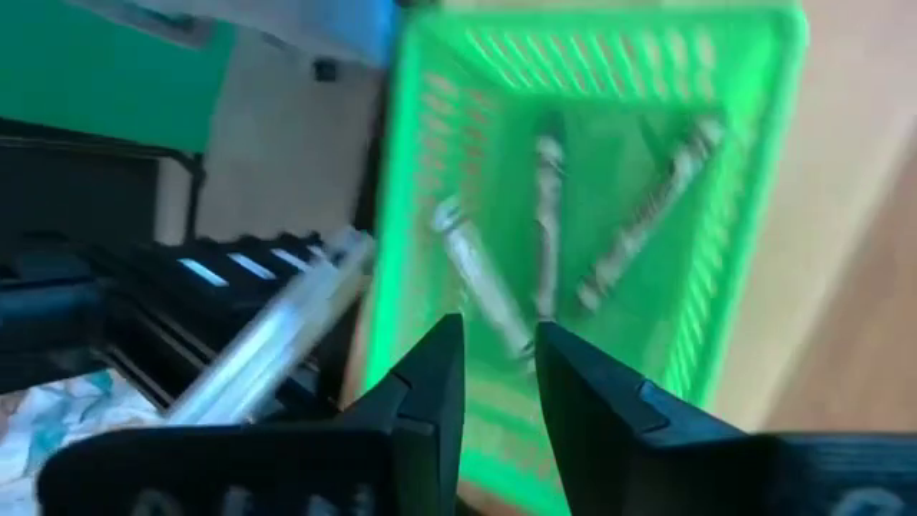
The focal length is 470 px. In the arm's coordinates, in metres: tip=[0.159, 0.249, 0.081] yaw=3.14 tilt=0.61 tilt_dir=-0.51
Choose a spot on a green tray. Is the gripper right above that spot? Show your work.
Green tray: at (628, 70)
Going straight down, the gripper lands at: (608, 291)
Error right in the picture ≈ 0.012 m
Error up in the picture ≈ 0.075 m
Picture right, in the arm's axes = (cos(yaw), sin(yaw)) = (cos(3.14), sin(3.14)) = (-1.000, 0.002)
Picture up, in the arm's axes = (-sin(yaw), cos(yaw)) = (-0.002, -1.000)
Move = error right × picture right + error up × picture up = 0.012 × (-1.000, 0.002) + 0.075 × (-0.002, -1.000) = (-0.012, -0.075) m
Goal = tip + move = (0.159, 0.249) + (-0.012, -0.075) = (0.147, 0.174) m
Length of the move = √((-0.012)² + (-0.075)²) = 0.076 m
Lined up (within 0.02 m)? 0.076 ≥ 0.02, so no
